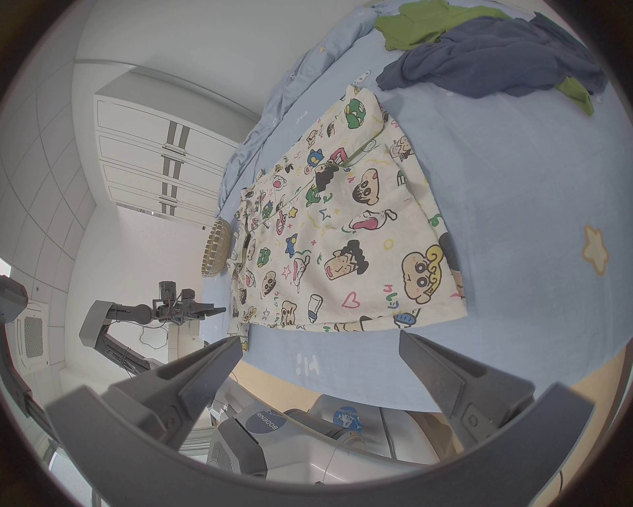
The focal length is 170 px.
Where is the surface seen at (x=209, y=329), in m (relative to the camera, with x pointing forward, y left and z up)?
(0.726, 0.531, -0.373)

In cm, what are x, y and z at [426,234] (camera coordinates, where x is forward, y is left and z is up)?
(13.8, -10.0, 1.8)

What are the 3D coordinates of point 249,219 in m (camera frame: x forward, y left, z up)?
(0.470, 0.193, 0.101)

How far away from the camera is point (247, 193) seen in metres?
0.557

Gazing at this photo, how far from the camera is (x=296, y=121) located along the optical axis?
46.3cm

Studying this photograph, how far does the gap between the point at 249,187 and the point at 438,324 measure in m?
0.673

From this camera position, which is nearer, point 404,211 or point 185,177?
point 404,211

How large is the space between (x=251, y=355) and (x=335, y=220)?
0.346m

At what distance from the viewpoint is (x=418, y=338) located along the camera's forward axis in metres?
0.072

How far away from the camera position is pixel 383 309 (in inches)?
6.19

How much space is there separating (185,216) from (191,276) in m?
0.960

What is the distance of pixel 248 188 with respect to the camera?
59.7cm

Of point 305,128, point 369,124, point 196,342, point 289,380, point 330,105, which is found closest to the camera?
point 369,124

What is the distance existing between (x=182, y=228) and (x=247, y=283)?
2.530 m

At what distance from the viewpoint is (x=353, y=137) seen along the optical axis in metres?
0.227

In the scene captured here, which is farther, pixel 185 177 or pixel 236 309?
pixel 185 177

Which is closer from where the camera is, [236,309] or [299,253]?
[299,253]

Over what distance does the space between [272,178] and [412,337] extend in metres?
0.449

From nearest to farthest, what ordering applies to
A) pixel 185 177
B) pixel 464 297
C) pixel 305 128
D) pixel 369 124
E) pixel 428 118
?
1. pixel 464 297
2. pixel 428 118
3. pixel 369 124
4. pixel 305 128
5. pixel 185 177

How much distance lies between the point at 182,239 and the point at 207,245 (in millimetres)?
2012

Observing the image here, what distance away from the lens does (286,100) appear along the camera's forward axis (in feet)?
1.828

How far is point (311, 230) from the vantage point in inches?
10.26

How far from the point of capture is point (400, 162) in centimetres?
17.2
